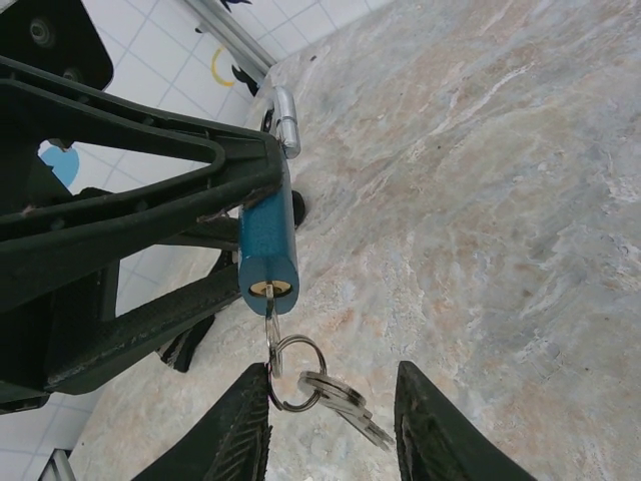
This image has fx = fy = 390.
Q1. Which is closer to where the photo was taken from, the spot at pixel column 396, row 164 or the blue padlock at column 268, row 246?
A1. the blue padlock at column 268, row 246

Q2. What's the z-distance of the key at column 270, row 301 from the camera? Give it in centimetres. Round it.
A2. approximately 10 centimeters

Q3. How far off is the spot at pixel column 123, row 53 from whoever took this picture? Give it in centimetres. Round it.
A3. approximately 62 centimeters

